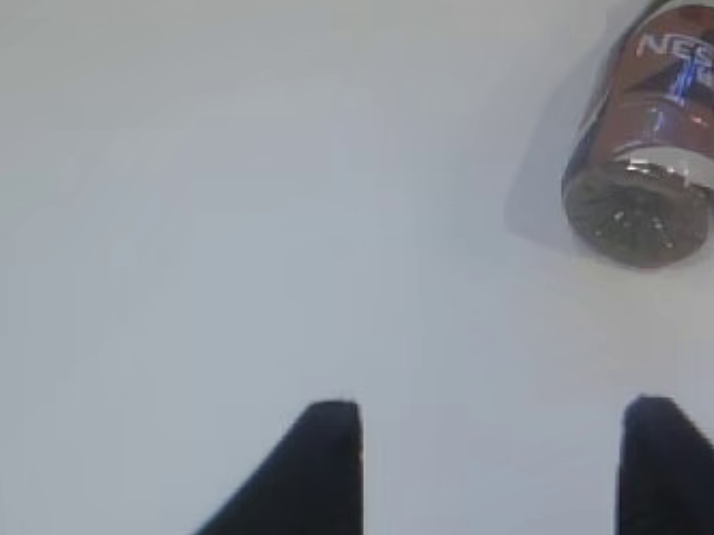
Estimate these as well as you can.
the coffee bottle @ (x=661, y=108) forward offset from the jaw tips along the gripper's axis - 26 cm
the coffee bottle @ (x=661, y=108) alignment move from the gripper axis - 6 cm right and 3 cm down
